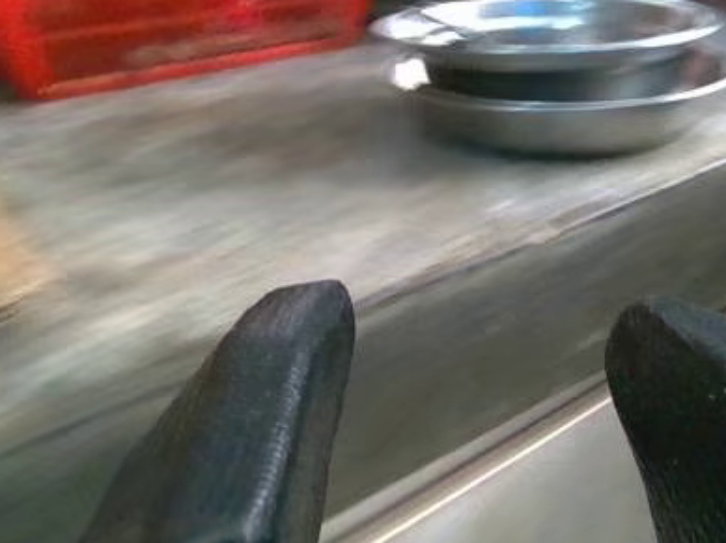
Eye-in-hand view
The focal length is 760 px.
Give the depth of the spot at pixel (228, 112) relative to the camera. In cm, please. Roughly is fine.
Around 44 centimeters.
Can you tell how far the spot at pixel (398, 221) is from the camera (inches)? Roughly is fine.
The camera is 11 inches from the spot at pixel (398, 221).
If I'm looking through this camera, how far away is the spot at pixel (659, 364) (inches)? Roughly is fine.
That's 3 inches.
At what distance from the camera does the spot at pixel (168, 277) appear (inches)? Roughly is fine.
10 inches from the camera.
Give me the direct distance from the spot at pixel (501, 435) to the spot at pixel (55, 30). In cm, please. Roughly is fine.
Best guess: 36 centimeters.
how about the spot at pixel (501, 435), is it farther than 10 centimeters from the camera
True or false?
True.
